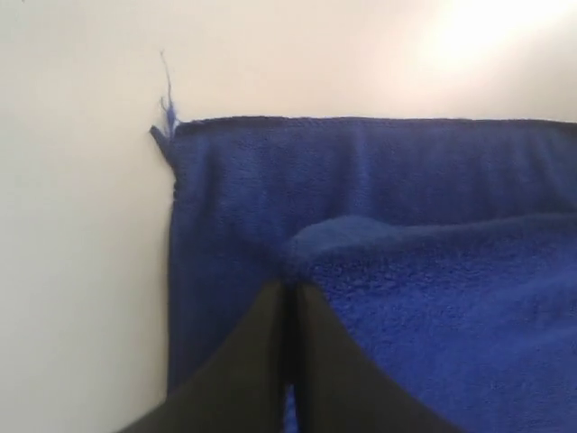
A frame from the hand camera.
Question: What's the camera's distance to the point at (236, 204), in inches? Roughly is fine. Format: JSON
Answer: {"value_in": 9}

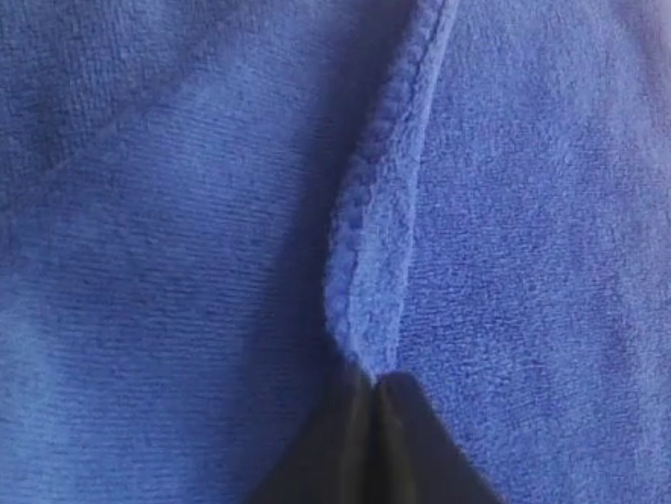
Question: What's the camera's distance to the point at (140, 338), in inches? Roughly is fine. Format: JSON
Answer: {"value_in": 5}

